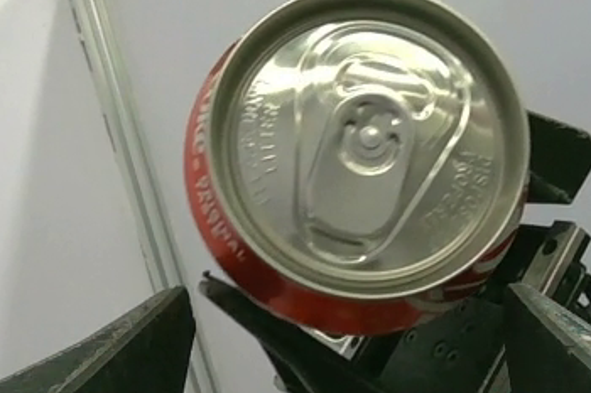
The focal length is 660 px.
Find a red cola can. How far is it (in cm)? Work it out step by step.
Location: (357, 144)
Opposite edges: (184, 160), (527, 160)
Apparent span = 527 - 184 = 343 px
Real span ≈ 5.8 cm
Depth = focal length * real span / apparent span = 660 * 5.8 / 343 = 11.2 cm
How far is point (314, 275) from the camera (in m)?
0.105
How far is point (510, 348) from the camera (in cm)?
13.9
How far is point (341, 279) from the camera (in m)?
0.104
